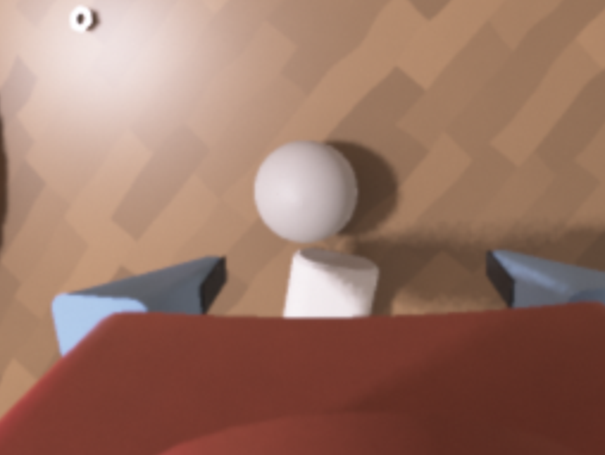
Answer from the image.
(1) depth from camera for the nut located at (x=77, y=20)
Roughly is fine.
Solution: 22 cm
(2) depth from camera for the ball located at (x=306, y=191)
Roughly is fine.
Solution: 19 cm
(3) depth from camera for the charger located at (x=329, y=284)
Roughly is fine.
Solution: 22 cm
(4) depth from camera for the spot at (x=491, y=232)
Roughly is fine.
Solution: 23 cm
(5) depth from camera for the spot at (x=15, y=241)
Roughly is fine.
Solution: 26 cm
(6) depth from camera for the spot at (x=563, y=41)
Roughly is fine.
Solution: 20 cm
(7) distance from camera to the spot at (x=596, y=203)? Roughly is fine.
Solution: 22 cm
(8) What distance is the spot at (x=270, y=298) from the camera at? Roughly is fine.
Solution: 25 cm
